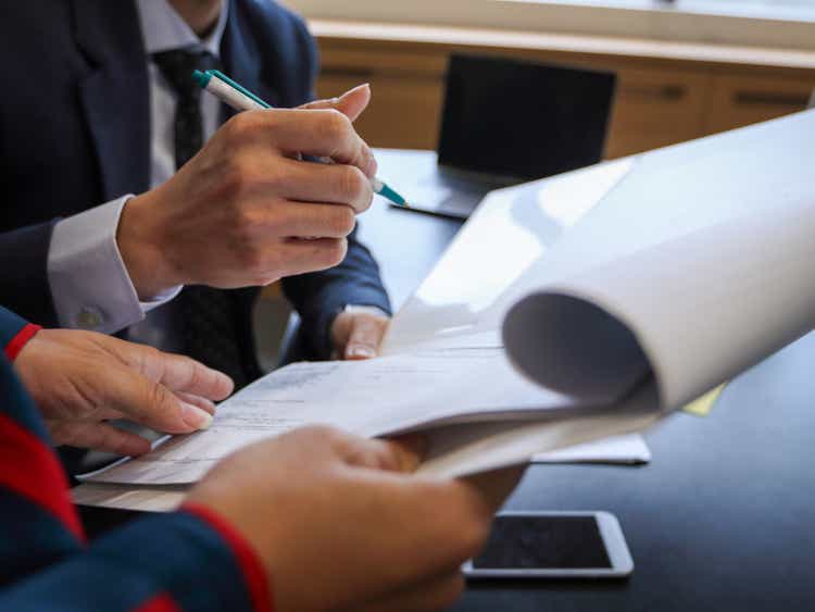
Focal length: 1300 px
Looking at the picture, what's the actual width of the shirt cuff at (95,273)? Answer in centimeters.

The shirt cuff at (95,273): about 7.6 centimeters.

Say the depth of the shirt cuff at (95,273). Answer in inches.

Approximately 31.5 inches.

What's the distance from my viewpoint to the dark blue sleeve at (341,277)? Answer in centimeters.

98.6 centimeters.

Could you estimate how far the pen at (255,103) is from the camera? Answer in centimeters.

Roughly 77.2 centimeters.

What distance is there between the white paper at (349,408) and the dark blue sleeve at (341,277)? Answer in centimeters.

They're about 34.1 centimeters apart.

